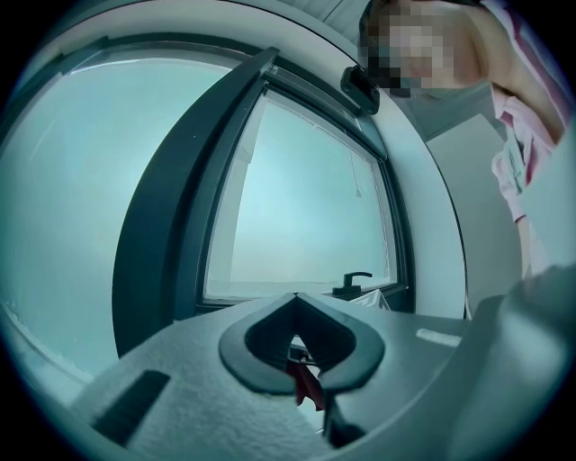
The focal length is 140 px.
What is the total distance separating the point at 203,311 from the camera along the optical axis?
0.587ft

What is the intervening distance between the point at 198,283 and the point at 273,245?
0.19m

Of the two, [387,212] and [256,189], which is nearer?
[256,189]

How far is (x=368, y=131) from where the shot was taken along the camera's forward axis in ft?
2.86

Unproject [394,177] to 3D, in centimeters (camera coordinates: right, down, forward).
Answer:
(62.2, -30.7, 67.8)

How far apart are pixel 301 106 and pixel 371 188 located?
550 millimetres

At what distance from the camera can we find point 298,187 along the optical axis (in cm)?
41.7

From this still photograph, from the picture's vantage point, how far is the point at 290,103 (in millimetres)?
470

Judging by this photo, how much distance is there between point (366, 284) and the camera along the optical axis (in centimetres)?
48.1

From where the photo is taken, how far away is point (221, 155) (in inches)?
9.12

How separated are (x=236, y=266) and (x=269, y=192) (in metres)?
0.21

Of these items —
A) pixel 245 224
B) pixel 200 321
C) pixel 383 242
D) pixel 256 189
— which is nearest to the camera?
pixel 200 321

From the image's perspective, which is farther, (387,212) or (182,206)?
(387,212)

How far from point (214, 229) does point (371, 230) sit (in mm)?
620

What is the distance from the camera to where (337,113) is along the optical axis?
1.699ft

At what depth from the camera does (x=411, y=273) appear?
531 mm

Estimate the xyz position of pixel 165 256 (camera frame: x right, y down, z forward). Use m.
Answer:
(-0.163, 0.036, 0.137)
